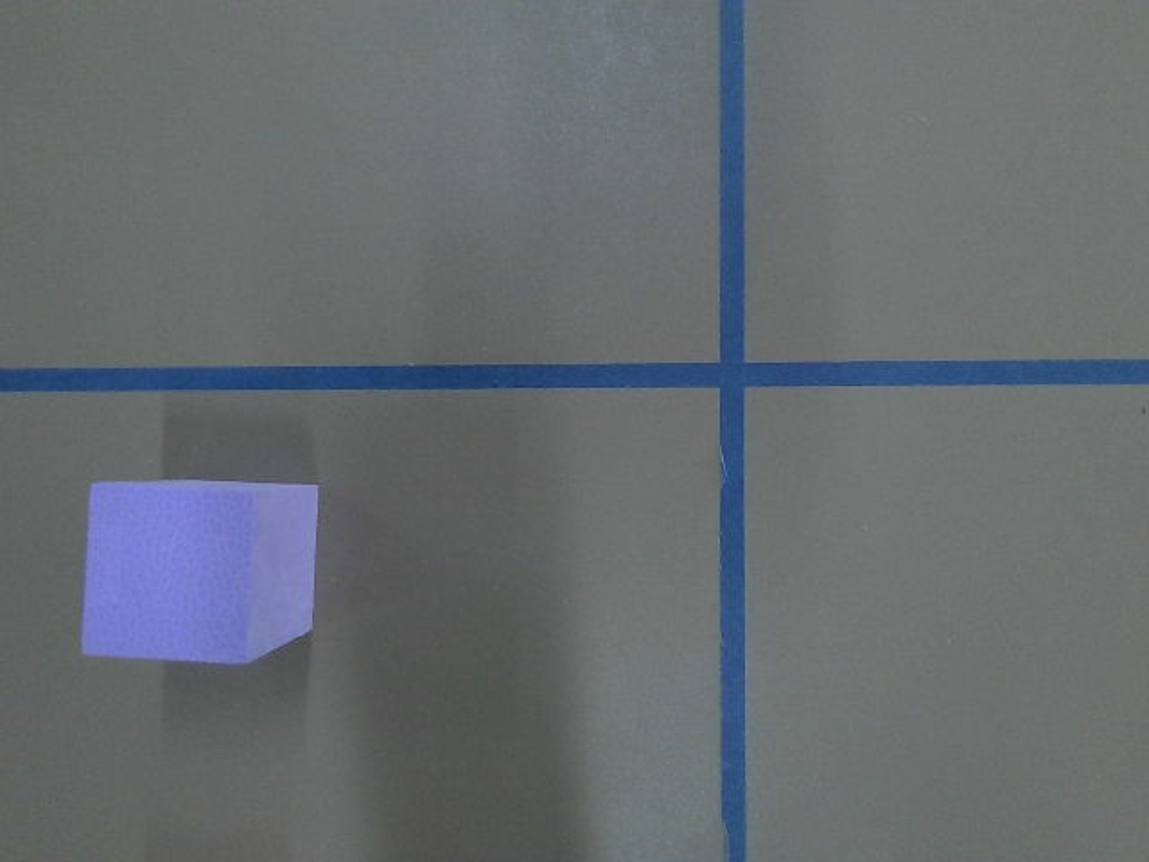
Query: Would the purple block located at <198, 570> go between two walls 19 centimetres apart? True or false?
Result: true
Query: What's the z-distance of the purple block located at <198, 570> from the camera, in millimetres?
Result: 289 millimetres
